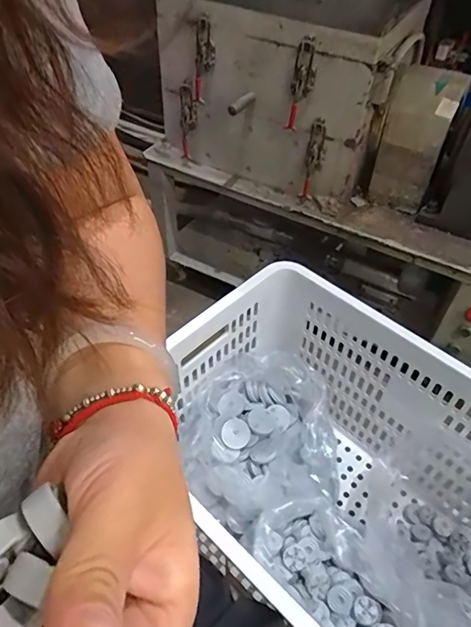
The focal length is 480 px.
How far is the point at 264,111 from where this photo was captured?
1009 millimetres

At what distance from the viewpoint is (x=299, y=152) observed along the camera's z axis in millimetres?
1046

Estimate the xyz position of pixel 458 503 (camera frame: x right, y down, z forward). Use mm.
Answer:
(353, 301, 759)

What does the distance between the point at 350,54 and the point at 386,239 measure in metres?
0.370

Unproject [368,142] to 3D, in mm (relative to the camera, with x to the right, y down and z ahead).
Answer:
(302, -388, 1074)

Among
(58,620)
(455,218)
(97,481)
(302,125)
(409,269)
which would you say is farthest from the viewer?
(409,269)

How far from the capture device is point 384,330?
0.654 m

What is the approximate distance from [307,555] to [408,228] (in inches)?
29.52

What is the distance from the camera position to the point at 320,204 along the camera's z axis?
1096mm

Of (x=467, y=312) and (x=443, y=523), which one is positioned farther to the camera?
(x=467, y=312)

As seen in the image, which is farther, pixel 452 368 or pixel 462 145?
pixel 462 145

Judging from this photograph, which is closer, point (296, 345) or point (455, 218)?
point (296, 345)

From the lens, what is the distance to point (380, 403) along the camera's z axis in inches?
29.56

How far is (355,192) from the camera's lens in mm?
1125

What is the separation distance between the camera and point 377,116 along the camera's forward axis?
1027mm

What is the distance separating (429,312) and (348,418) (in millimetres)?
604

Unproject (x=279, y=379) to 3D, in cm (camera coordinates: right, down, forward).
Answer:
(7.1, 10.7, 77.9)

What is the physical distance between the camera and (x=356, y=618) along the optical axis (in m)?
0.584

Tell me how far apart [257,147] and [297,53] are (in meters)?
0.225

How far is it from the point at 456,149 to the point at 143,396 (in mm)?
1072

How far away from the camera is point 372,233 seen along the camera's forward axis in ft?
3.394

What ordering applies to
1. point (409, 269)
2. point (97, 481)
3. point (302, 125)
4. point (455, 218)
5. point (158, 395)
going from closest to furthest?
point (97, 481) → point (158, 395) → point (302, 125) → point (455, 218) → point (409, 269)

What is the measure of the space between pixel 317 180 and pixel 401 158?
0.619ft
